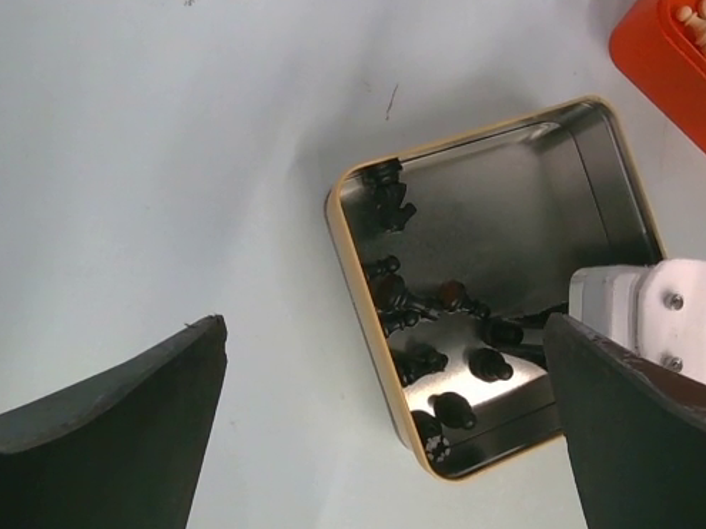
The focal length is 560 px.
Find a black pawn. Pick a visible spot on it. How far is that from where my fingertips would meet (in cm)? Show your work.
Where the fingertips would meet: pixel (384, 314), depth ≈ 14.9 cm
Black pawn: pixel (454, 414), depth ≈ 33.7 cm
Forward = object depth − fingertip depth = 33.7 − 14.9 = 18.8 cm
Right of the fingertips ≈ 4.0 cm
Down from the fingertips ≈ 8.3 cm
Total distance = √(forward² + right² + down²) = √(18.8² + 4.0² + 8.3²) = 20.9 cm
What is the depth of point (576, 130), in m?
0.374
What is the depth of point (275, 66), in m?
0.349
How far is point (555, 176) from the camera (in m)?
0.379
